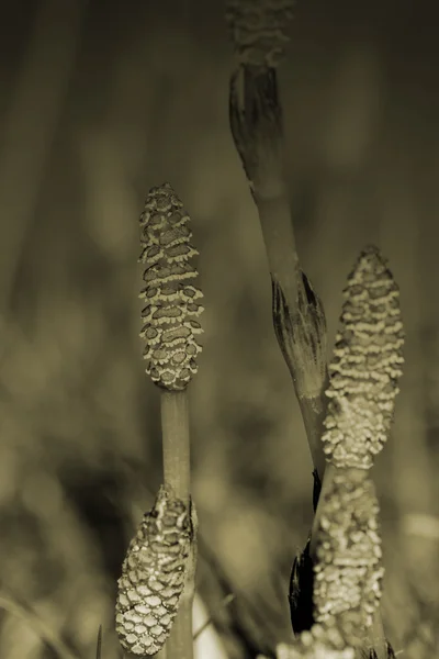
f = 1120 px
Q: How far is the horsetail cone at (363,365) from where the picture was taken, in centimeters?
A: 13.8 cm
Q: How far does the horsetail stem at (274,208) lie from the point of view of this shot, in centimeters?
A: 14.7 cm
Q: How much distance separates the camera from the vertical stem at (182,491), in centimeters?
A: 15.1 cm
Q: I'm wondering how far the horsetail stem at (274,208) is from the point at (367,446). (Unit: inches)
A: 1.3 in
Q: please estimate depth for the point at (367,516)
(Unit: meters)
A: 0.142 m
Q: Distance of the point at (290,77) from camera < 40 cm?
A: yes
